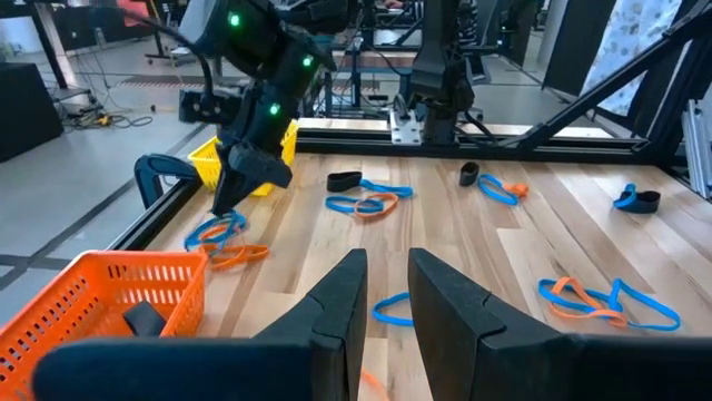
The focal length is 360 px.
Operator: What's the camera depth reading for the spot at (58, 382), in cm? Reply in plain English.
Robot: Roughly 3.6 centimetres from the viewpoint.
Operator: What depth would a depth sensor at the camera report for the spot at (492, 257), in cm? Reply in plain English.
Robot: Around 39.6 centimetres.
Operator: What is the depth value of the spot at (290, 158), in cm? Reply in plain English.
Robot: The spot at (290, 158) sits about 59.6 centimetres away.
